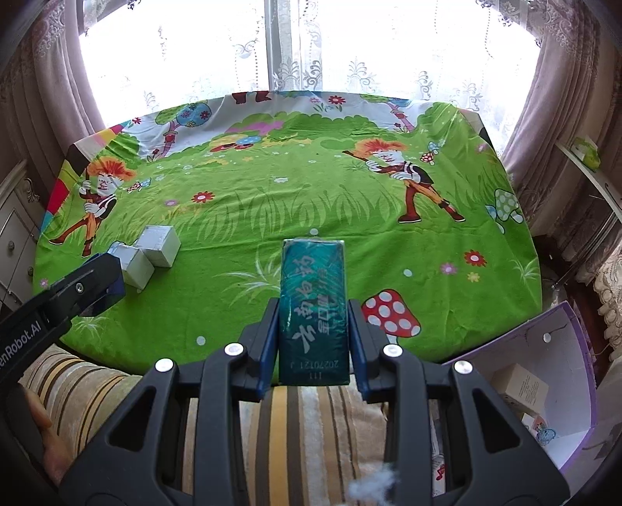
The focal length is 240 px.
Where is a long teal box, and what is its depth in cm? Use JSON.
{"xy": [313, 308], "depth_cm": 10.0}
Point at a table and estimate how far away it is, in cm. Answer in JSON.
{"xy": [296, 195], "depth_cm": 33.7}
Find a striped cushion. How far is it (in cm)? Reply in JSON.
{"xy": [311, 428], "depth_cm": 11.8}
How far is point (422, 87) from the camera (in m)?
0.569
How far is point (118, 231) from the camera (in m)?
0.294
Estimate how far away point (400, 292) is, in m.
0.235
